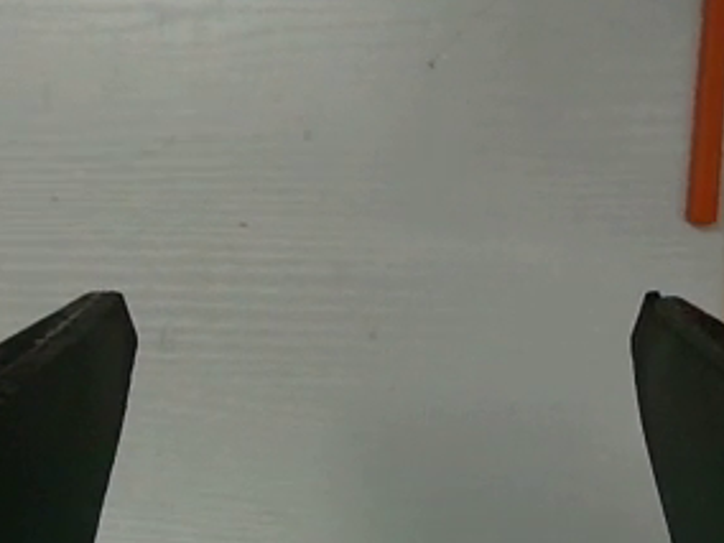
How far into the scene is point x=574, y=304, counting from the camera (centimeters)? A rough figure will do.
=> 25
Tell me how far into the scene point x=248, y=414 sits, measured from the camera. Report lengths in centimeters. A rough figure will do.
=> 26
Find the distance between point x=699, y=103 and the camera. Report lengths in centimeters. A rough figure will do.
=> 24
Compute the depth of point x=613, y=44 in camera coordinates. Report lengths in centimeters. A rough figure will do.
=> 24
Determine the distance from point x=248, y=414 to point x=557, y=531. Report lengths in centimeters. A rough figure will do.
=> 8
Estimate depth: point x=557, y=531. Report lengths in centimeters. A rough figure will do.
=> 25
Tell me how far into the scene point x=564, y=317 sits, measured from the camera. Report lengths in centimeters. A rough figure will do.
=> 25
